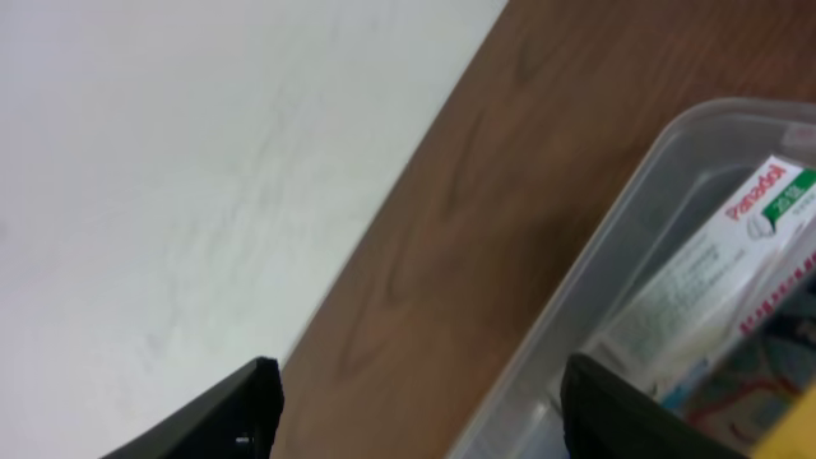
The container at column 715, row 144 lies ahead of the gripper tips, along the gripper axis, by 81 millimeters.
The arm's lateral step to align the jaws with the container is 114 millimeters to the right.
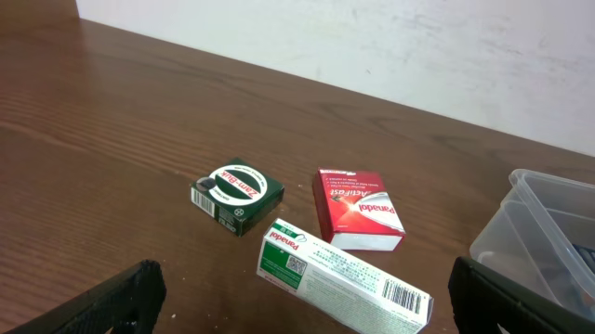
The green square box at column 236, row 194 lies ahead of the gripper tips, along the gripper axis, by 169 millimeters.
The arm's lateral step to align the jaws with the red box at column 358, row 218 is 54 millimeters to the right.
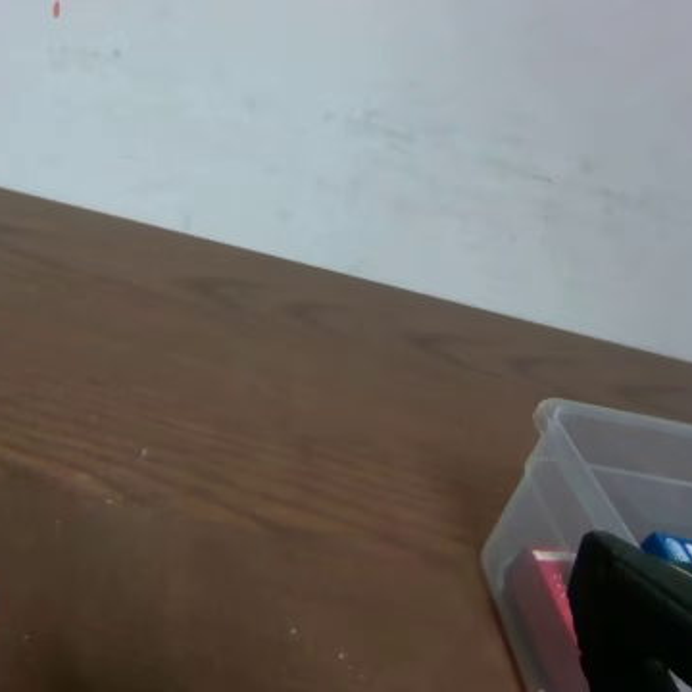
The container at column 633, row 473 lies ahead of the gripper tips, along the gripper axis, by 193 millimeters.
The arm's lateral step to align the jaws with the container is 196 millimeters to the right.
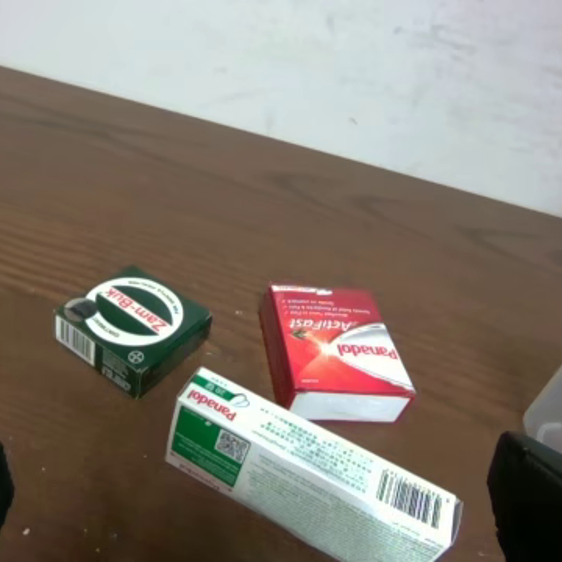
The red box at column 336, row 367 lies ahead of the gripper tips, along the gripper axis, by 161 millimeters.
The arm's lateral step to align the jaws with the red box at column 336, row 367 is 54 millimeters to the right.
